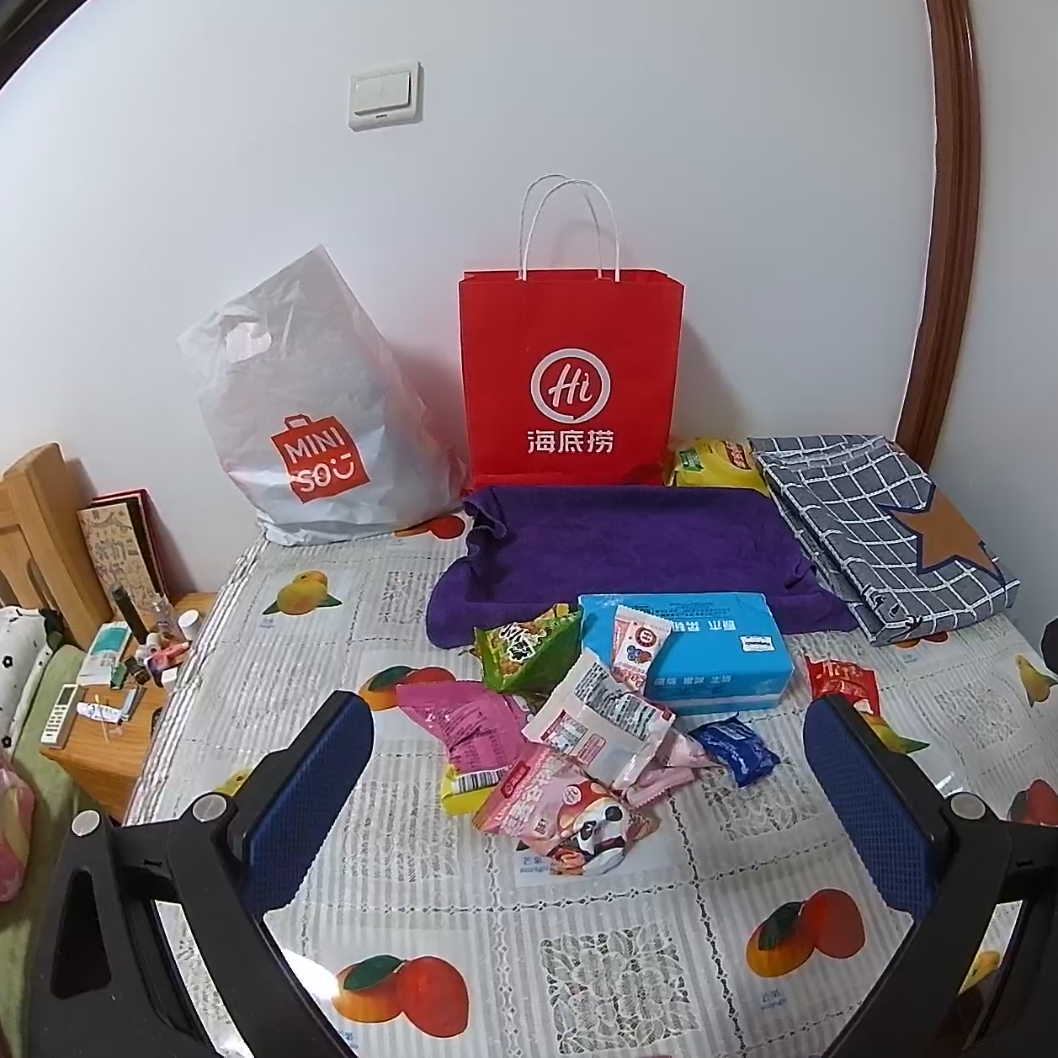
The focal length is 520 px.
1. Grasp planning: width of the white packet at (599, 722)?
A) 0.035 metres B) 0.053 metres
B
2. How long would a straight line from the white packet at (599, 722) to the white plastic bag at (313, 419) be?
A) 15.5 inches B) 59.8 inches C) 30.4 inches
A
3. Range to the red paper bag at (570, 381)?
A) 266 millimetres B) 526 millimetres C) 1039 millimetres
B
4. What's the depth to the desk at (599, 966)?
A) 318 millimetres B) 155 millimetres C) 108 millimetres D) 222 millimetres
D
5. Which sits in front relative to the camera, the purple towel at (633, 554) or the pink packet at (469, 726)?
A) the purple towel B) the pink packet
B
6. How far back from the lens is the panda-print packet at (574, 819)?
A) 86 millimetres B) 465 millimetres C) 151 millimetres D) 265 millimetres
D
